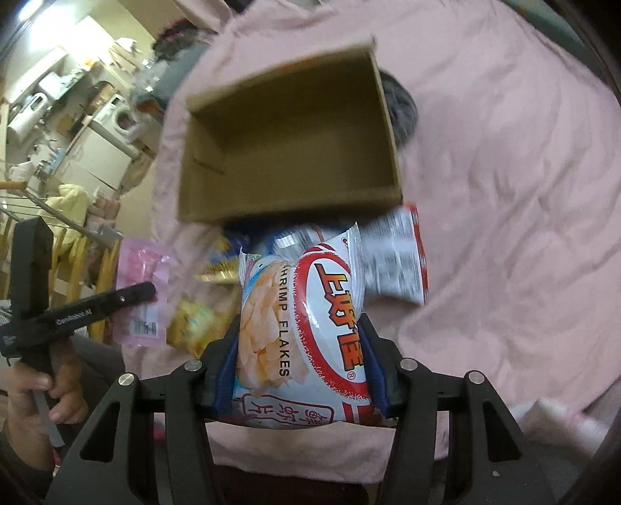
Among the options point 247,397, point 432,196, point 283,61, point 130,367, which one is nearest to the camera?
point 247,397

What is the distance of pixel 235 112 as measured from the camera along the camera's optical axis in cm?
30.0

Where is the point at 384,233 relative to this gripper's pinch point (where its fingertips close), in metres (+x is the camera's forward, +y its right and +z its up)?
(0.109, 0.085, 0.062)

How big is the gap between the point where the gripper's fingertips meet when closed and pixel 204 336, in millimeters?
189

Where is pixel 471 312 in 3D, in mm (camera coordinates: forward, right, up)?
(203, 181, -57)

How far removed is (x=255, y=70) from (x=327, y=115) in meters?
0.470

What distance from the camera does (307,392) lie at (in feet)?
0.258

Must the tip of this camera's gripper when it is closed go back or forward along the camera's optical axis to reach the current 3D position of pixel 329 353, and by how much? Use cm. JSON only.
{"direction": "back", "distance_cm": 4.5}

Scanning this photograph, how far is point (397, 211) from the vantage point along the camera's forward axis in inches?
9.46

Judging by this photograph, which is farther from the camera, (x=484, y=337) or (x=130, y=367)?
(x=130, y=367)

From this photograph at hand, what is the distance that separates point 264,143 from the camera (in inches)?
14.33

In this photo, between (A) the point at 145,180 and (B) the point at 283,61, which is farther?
(A) the point at 145,180

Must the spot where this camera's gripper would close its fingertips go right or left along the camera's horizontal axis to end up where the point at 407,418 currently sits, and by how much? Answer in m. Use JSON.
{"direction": "right", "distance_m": 0.029}

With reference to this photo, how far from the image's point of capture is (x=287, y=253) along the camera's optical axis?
0.814ft

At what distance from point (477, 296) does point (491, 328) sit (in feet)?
0.132

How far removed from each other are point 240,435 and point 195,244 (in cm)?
31.6

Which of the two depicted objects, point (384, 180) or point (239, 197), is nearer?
point (384, 180)

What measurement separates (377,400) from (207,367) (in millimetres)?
62

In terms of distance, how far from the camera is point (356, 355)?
0.086 meters

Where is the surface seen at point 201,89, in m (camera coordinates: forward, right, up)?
(0.506, -0.283, 0.477)

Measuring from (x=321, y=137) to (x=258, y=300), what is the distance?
0.304 m

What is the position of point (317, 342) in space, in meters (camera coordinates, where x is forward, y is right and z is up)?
(0.086, 0.006, -0.032)

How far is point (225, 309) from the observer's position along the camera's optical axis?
32.1 centimetres

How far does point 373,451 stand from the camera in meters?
0.189

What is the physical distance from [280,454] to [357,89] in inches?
18.67

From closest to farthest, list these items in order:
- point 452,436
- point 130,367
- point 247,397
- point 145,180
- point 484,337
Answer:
point 452,436, point 247,397, point 484,337, point 130,367, point 145,180

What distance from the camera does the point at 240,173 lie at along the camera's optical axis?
38.0 centimetres
